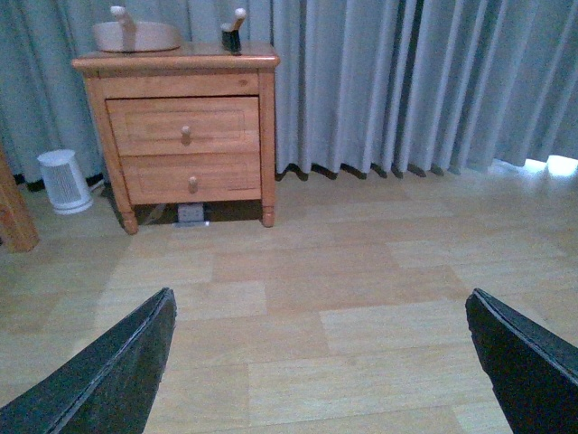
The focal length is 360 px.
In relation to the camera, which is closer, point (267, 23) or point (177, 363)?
point (177, 363)

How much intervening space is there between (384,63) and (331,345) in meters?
0.980

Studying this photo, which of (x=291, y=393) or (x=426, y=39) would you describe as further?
(x=426, y=39)

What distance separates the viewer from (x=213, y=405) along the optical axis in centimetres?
65.5

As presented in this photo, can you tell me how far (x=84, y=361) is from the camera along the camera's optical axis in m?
0.071

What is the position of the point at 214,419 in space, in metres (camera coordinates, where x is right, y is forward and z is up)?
(-0.132, 0.632, -0.352)

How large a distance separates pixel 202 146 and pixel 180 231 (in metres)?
0.295

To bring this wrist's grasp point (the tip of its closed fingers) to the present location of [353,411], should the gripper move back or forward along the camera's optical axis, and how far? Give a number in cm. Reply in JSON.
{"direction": "forward", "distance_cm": 54.6}

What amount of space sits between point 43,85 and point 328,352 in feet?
4.053

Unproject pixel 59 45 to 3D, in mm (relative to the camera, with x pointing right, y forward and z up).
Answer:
(-718, 1112, 546)

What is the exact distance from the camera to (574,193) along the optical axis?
4.523 feet

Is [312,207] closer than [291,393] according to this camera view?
No

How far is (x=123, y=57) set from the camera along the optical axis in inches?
35.24

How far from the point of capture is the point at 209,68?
3.009 feet

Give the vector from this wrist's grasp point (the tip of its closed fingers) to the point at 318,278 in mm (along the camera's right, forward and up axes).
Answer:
(72, 875, -136)

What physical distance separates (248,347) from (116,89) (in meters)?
0.720

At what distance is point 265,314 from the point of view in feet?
2.836

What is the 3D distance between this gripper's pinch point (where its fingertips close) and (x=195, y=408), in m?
0.659

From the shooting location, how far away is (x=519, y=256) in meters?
1.068

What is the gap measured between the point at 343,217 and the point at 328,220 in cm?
5.6

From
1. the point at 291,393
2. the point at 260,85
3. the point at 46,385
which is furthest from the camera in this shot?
the point at 260,85

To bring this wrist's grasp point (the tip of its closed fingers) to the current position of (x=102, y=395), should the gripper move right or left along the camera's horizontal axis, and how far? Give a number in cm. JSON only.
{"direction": "left", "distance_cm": 4.3}

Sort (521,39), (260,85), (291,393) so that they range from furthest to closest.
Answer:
1. (521,39)
2. (260,85)
3. (291,393)

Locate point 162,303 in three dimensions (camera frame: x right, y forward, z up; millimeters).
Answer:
(-32, 91, -21)

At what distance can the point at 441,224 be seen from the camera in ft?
3.955

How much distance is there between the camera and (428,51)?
1226 mm

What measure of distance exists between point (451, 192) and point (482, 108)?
1.115 feet
